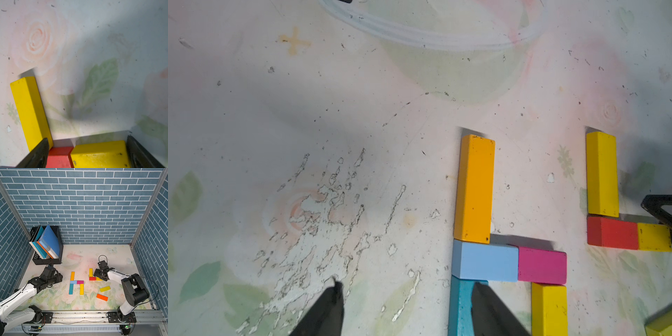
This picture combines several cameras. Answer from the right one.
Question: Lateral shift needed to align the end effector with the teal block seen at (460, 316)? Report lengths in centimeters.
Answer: 4 right

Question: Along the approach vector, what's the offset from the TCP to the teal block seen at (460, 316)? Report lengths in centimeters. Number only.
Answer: 5

